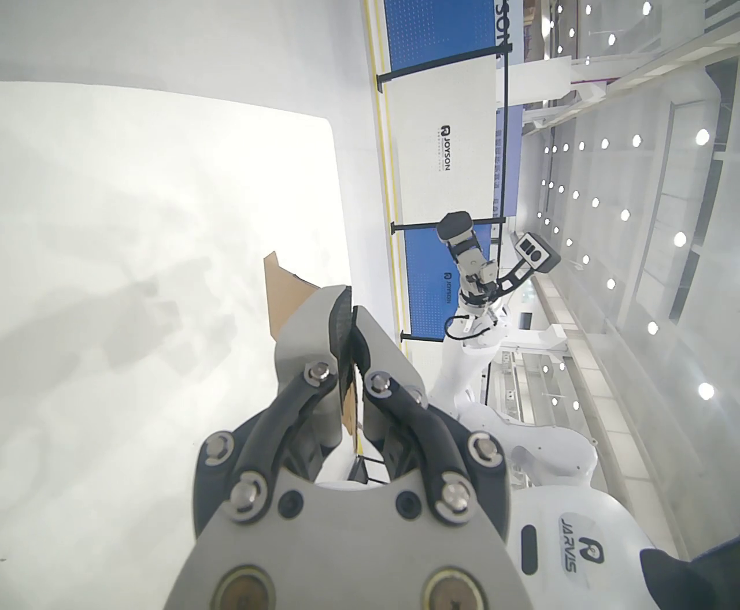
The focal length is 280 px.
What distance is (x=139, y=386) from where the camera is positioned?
298 mm

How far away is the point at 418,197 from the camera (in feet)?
9.680

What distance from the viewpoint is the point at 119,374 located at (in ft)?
0.913

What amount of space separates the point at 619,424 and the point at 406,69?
582.6cm

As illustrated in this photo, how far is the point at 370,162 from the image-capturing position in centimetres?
252.3

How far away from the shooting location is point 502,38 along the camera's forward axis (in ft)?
7.015

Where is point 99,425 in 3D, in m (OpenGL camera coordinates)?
(-0.255, -0.116, -0.261)

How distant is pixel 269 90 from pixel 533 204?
7.086 meters

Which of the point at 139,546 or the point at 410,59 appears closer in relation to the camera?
the point at 139,546

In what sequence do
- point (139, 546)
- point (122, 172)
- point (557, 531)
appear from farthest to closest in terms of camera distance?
point (557, 531) > point (139, 546) > point (122, 172)

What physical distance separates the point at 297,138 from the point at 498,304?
1.640ft

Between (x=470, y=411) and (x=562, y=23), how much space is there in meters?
6.618

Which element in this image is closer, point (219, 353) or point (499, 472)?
point (499, 472)

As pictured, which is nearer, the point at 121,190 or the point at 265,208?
the point at 121,190

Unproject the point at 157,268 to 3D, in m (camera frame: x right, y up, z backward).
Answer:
(-0.225, 0.048, -0.310)

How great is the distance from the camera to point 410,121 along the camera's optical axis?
2.670 m

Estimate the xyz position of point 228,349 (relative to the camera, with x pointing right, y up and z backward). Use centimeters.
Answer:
(-19.0, -6.1, -41.6)

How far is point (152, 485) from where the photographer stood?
0.313 m

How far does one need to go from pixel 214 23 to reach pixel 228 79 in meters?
0.199

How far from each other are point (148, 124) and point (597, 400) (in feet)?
20.917

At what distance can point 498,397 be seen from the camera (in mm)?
5535

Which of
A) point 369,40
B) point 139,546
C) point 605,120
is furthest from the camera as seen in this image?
point 605,120

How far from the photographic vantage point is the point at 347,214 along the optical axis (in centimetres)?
214.1
